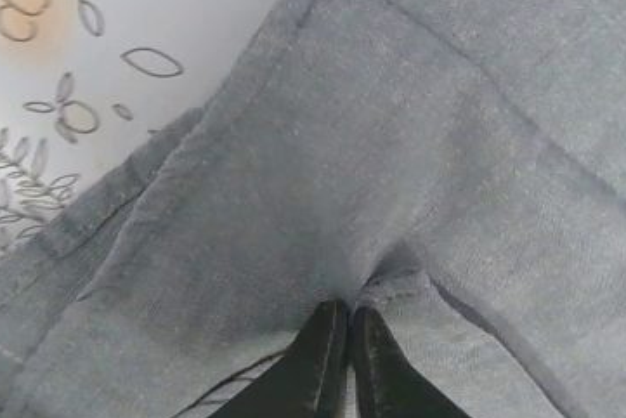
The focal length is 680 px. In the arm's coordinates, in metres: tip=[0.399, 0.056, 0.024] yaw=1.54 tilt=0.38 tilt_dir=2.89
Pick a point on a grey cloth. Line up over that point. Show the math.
Grey cloth: at (595, 84)
Where the gripper would land: (349, 318)
Error right in the image ≈ 0.050 m
Error up in the image ≈ 0.050 m
Image right, in the arm's axes = (cos(yaw), sin(yaw)) = (cos(1.54), sin(1.54)) = (0.031, 1.000)
Image up, in the arm's axes = (-sin(yaw), cos(yaw)) = (-1.000, 0.031)
Move = error right × image right + error up × image up = 0.050 × (0.031, 1.000) + 0.050 × (-1.000, 0.031) = (-0.048, 0.052) m
New position = tip + move = (0.399, 0.056) + (-0.048, 0.052) = (0.351, 0.108) m
Distance to move = √((-0.048)² + 0.052²) = 0.071 m
Lined up before moving (within 0.02 m)? 0.071 ≥ 0.02, so no
